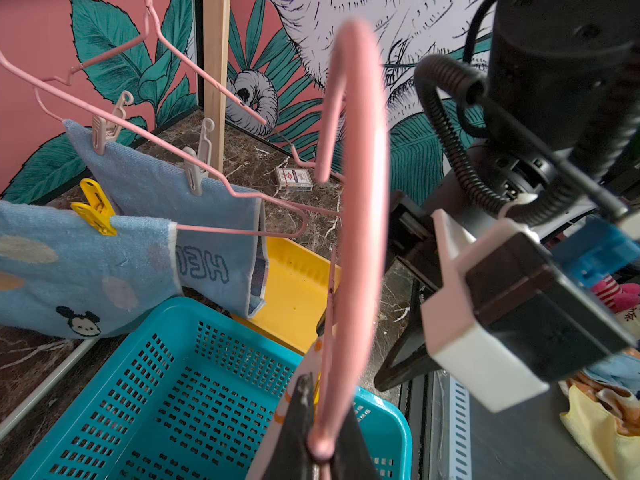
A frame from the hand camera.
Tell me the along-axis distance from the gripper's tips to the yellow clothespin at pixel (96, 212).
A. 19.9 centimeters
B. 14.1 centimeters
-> B
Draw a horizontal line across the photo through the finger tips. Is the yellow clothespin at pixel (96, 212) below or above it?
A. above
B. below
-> A
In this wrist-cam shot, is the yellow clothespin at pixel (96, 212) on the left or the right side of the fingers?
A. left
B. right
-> A
